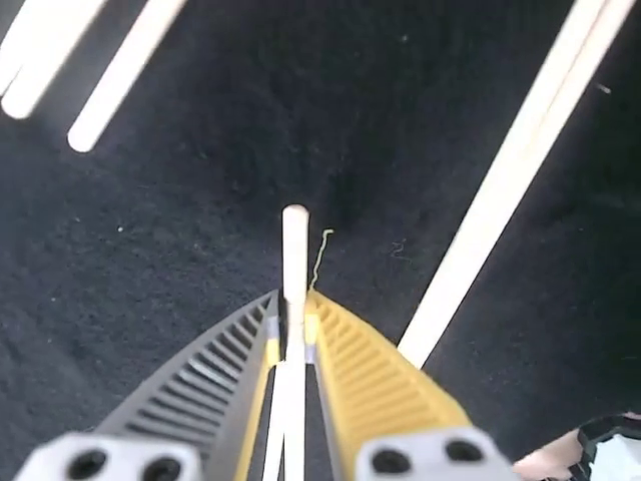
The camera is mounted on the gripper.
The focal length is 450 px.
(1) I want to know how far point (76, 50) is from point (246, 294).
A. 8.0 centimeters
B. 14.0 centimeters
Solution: A
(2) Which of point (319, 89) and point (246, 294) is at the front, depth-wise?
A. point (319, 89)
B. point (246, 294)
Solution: A
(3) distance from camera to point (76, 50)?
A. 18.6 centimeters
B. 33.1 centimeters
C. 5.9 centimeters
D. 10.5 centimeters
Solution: D
